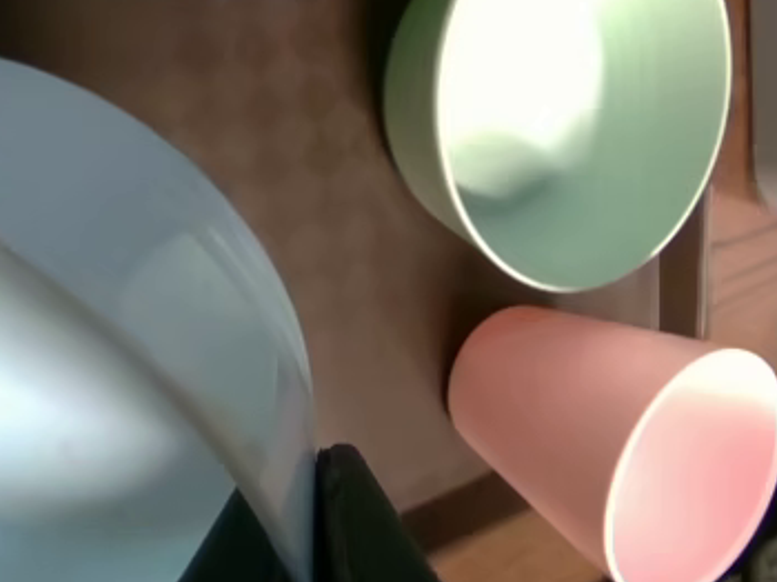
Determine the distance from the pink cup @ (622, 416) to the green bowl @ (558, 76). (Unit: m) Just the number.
0.12

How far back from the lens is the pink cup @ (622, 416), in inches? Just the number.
8

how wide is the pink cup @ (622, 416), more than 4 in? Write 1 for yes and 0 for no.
0

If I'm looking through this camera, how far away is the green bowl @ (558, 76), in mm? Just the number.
258

